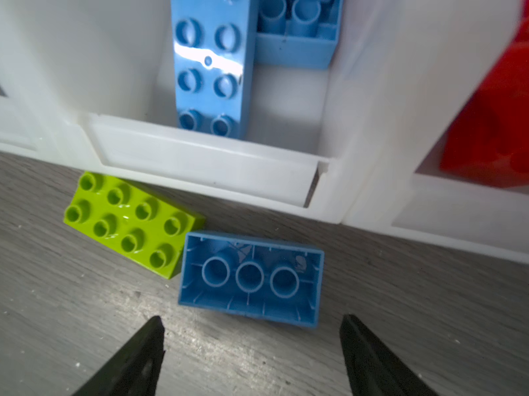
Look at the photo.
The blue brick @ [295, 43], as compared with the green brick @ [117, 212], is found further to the right in the image.
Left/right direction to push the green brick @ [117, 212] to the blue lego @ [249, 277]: right.
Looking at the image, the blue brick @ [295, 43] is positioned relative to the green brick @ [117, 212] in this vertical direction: up.
